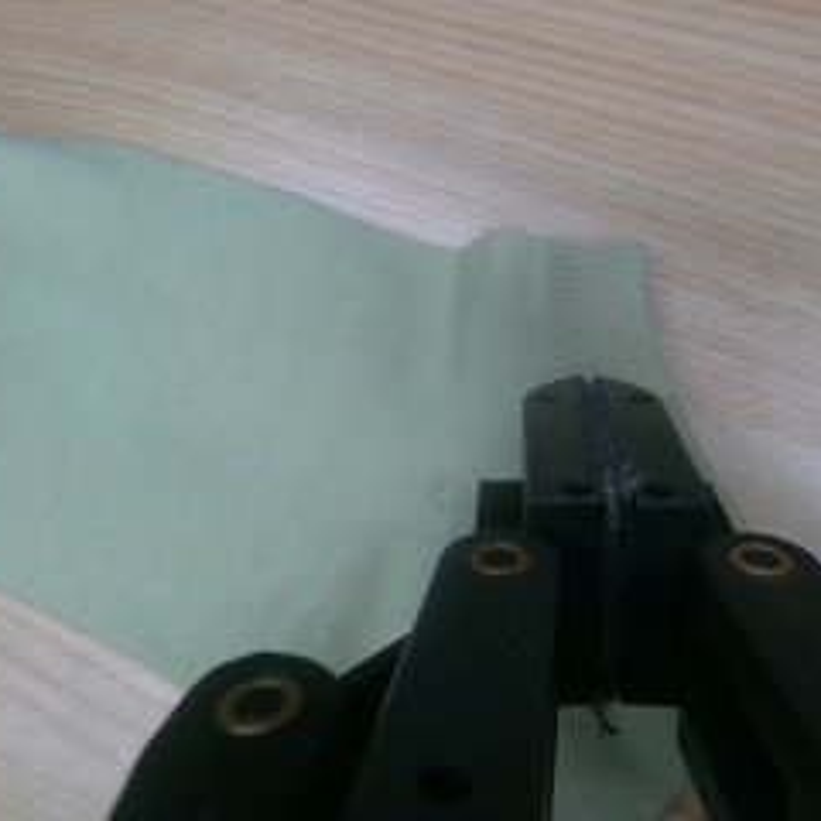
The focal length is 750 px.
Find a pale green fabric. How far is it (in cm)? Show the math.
Position in the image: (159, 388)
Endpoints: (153, 663), (243, 182)
Span in the image = √((243 - 153)² + (663 - 182)²) = 489 px
Actual span ≈ 8.3 cm
Depth = focal length × actual span / span in the image = 750 × 8.3 / 489 = 12.7 cm
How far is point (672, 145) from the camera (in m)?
0.131
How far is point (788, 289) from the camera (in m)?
0.122
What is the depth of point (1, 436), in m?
0.124
